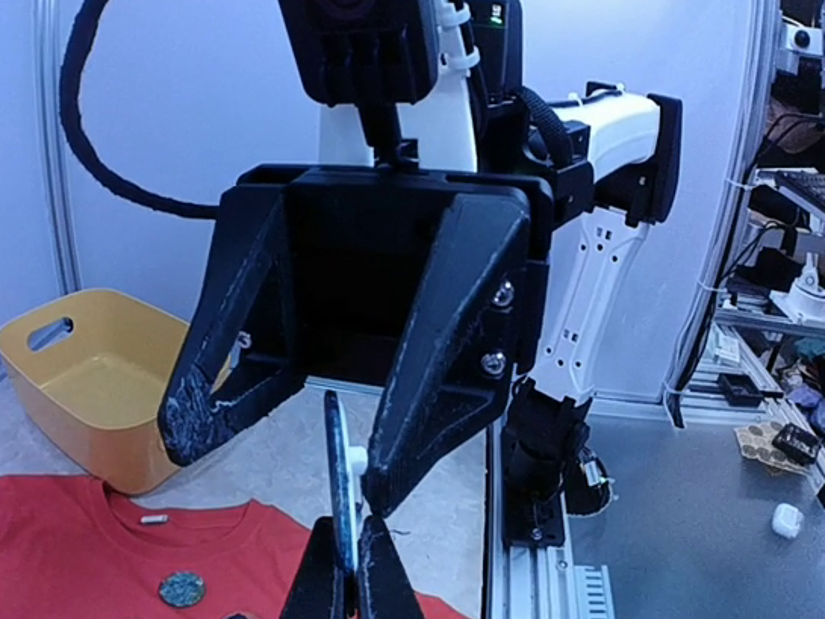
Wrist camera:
Query: Gripper needs to face the brooch seen at (342, 475). What's the shift across and up/down? (Unit: cm)
Result: left: 0.1, up: 1.3
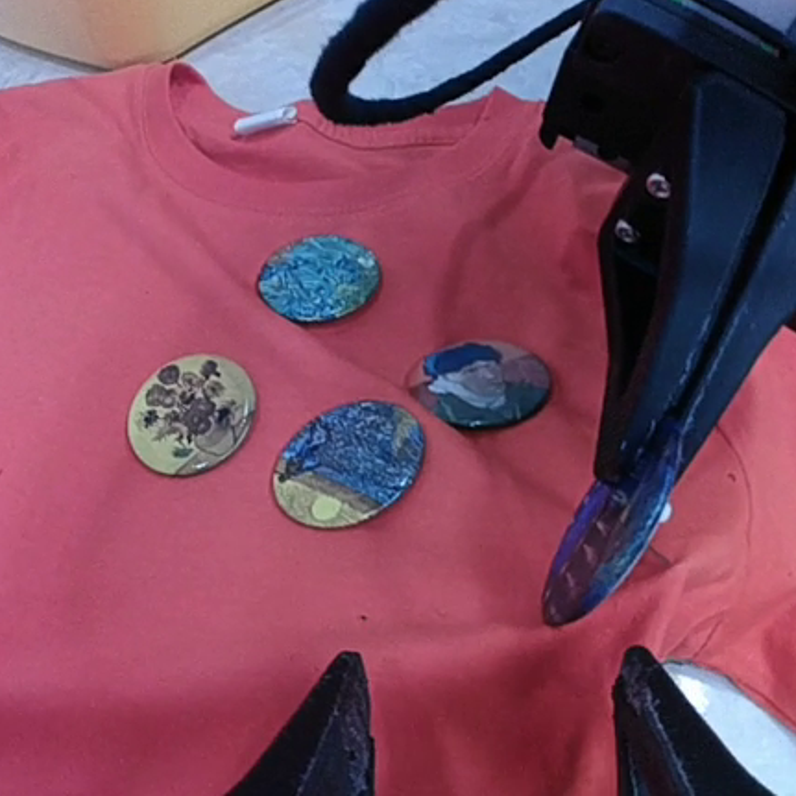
Query: Gripper needs to face the glossy blue-purple round brooch seen at (603, 547). What's the shift across and up/down? (Unit: cm)
Result: right: 2.0, up: 0.8
